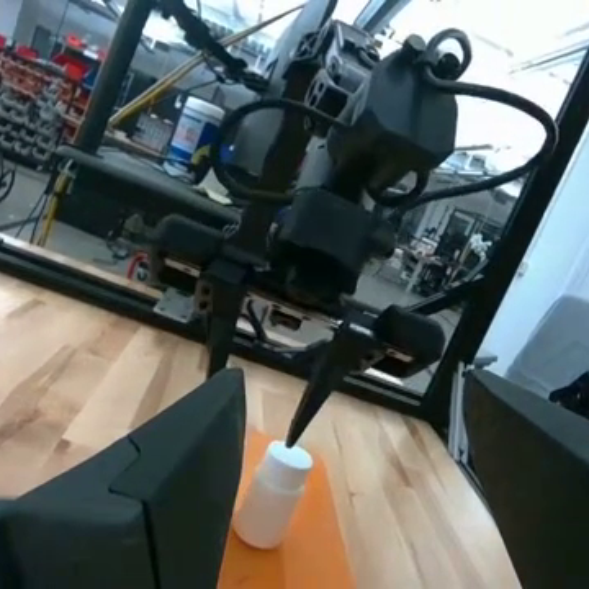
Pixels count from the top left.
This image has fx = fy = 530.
Input: Would the gripper fingertips be able to reach the bottle at (x=262, y=517) by moving at most 50 cm in a straight line?
(1) No
(2) Yes
Output: 2
Input: To move away from the round cap at (x=283, y=468), should the gripper go up or down in the image?
(1) down
(2) up
Output: 2
Input: Toward which side of the photo does the round cap at (x=283, y=468) have to be moved to sit in line with the gripper?
(1) right
(2) left
Output: 1
